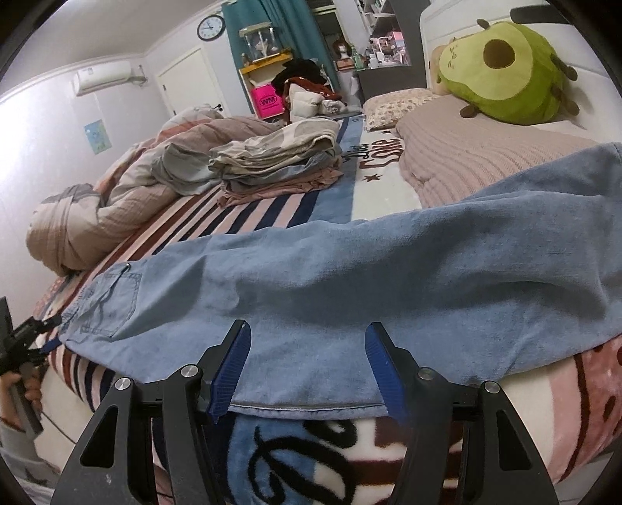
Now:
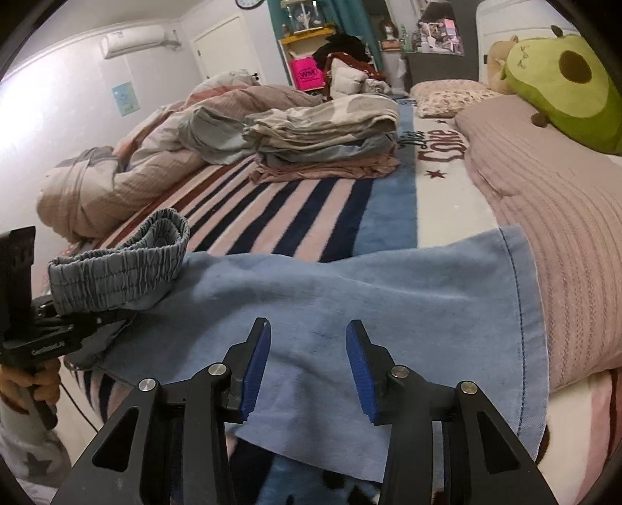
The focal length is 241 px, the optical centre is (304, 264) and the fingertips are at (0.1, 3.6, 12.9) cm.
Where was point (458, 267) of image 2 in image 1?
[382, 242]
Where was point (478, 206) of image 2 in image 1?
[406, 196]
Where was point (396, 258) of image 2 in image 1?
[330, 241]
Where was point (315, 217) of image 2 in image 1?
[270, 227]
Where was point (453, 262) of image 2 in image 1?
[377, 238]
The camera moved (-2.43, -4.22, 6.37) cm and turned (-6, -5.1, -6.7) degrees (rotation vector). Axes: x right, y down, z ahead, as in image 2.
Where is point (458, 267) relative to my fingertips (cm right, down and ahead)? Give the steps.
Match in image 1: (382, 242)
Lens distortion: too large to triangulate
Depth ~ 14.6 cm
Right of the camera ~ 11.0 cm
Down from the camera ~ 0.3 cm
From the fingertips = (right, down, depth) - fingertips = (11.0, 0.3, 14.6) - (0.1, 3.6, 12.9) = (10.9, -3.3, 1.7) cm
Would the fingertips close on that exact spot? no
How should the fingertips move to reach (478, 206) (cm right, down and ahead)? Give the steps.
Match in image 1: (406, 196)
Lens distortion: too large to triangulate
Depth ~ 23.1 cm
Right of the camera ~ 21.4 cm
Down from the camera ~ -7.0 cm
From the fingertips = (right, down, depth) - fingertips = (21.4, -7.0, 23.1) - (0.1, 3.6, 12.9) = (21.3, -10.6, 10.2) cm
Would the fingertips close on that exact spot? no
